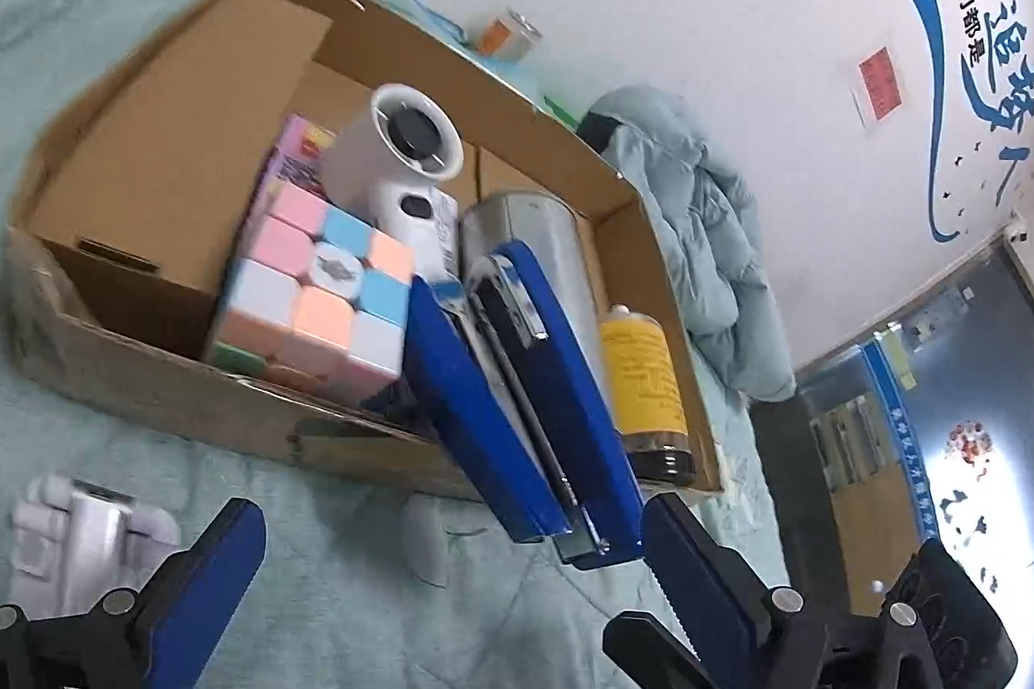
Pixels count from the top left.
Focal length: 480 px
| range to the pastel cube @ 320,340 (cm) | 13.2 |
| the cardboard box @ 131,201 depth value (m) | 0.134 |
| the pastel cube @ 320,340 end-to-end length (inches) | 1.0 |
